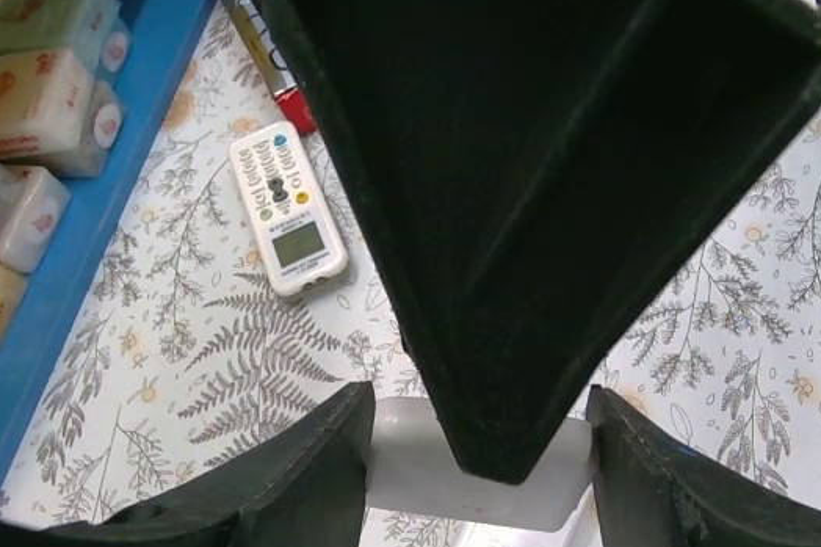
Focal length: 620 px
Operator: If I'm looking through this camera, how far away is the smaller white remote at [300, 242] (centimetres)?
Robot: Around 37.6 centimetres.
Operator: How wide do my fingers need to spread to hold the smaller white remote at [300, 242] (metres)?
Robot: Around 0.049 metres.
